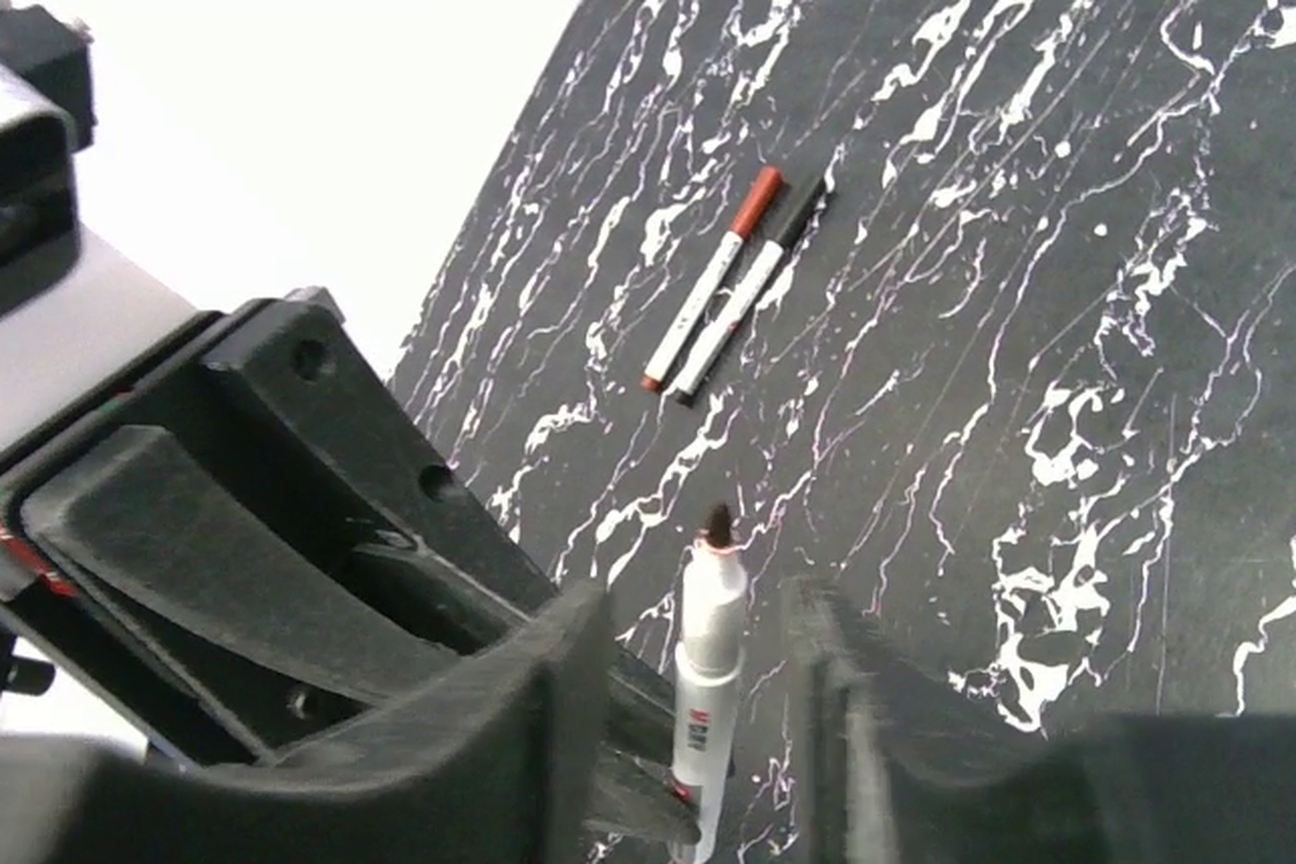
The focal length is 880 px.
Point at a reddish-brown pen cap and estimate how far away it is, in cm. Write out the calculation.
Position in the image: (764, 190)
Endpoints: (738, 233), (776, 169)
Apparent span = √((776 - 738)² + (233 - 169)²) = 74 px
Real span ≈ 4.1 cm
Distance from the camera = focal length · real span / apparent span = 880 · 4.1 / 74 = 48.8 cm
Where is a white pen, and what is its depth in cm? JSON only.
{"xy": [698, 744], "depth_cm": 16.0}
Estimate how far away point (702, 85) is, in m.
0.569
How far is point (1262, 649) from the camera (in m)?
0.277
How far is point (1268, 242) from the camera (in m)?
0.313
